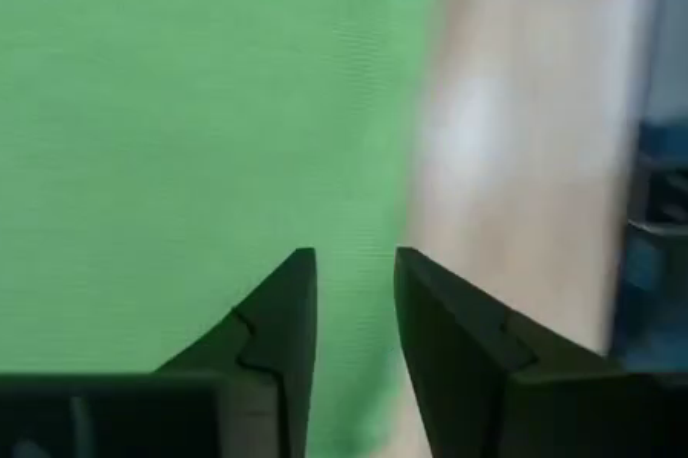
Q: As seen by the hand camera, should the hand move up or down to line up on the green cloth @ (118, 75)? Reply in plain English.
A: For pointing at the green cloth, the required shift in the wrist image is up.
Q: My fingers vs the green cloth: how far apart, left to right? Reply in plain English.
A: The off-center distance of the green cloth from the gripper centerline is 7 cm left.
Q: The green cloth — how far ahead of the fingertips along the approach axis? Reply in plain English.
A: Along the gripper's pointing direction, the green cloth lies ahead of the fingertips by 5 cm.
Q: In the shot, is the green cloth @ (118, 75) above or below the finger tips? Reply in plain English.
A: In the shot, the green cloth @ (118, 75) is above the finger tips.
